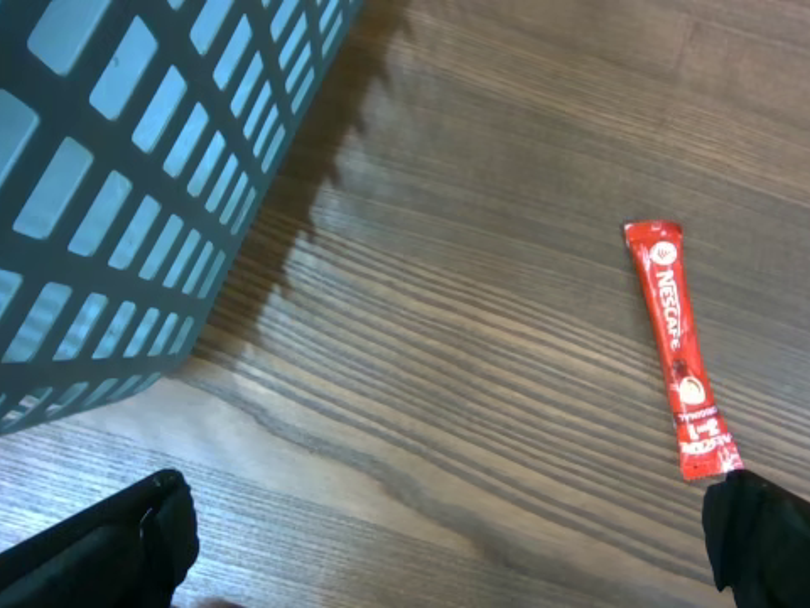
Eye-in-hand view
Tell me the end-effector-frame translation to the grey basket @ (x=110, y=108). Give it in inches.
The fingertips will meet the grey basket @ (x=110, y=108) after a gripper-frame move of 3.7 inches to the left, 2.2 inches up and 3.4 inches forward.

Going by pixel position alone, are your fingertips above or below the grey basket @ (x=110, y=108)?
In the frame, the fingertips are below the grey basket @ (x=110, y=108).

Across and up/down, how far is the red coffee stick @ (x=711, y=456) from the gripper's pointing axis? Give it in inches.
It's 5.7 inches to the right and 5.7 inches down in the gripper's frame.

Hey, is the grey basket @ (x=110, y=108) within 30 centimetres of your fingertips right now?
Yes.

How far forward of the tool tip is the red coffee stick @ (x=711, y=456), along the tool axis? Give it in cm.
Estimated 17.4 centimetres.

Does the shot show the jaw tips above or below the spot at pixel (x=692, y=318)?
In the shot, the jaw tips are below the spot at pixel (x=692, y=318).

